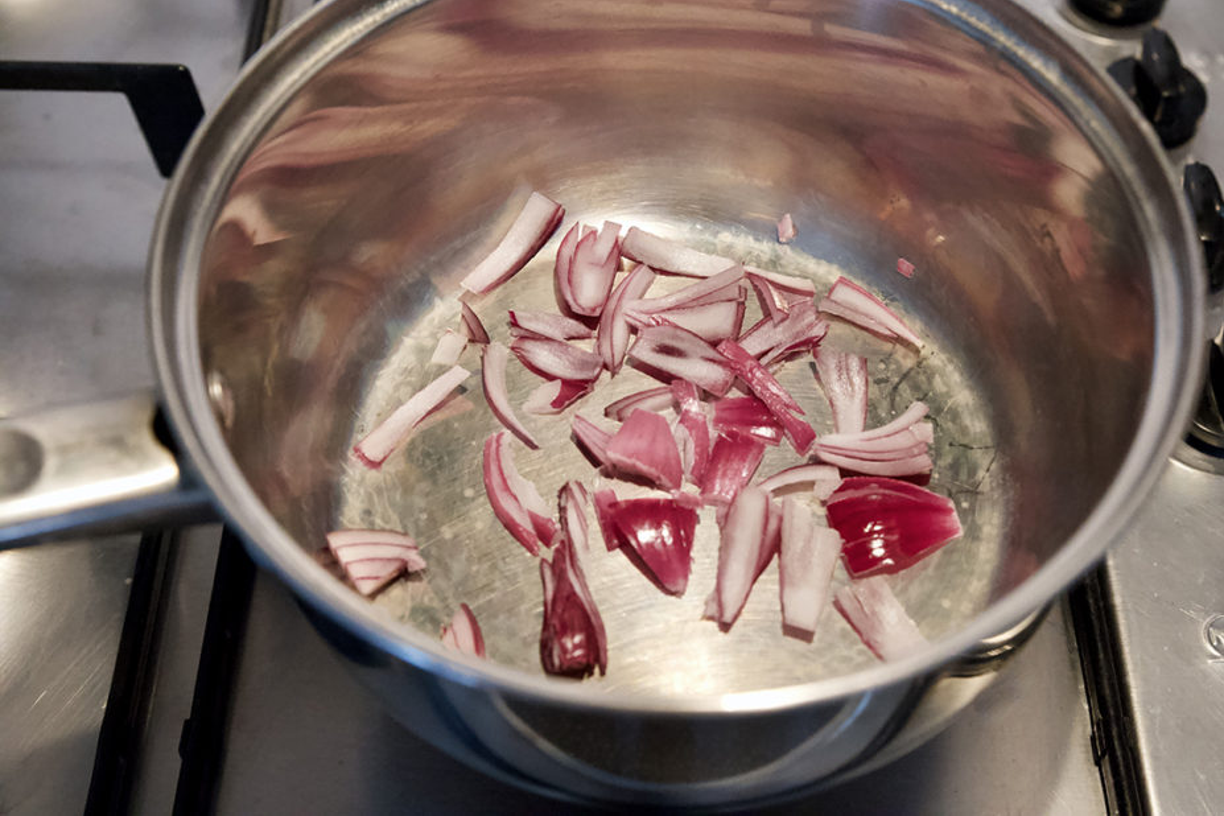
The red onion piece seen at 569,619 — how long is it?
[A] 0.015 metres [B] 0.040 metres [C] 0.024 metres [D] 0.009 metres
[B] 0.040 metres
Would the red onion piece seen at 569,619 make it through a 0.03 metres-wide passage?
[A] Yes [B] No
[A] Yes
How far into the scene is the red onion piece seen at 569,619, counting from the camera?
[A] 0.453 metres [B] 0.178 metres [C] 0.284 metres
[A] 0.453 metres
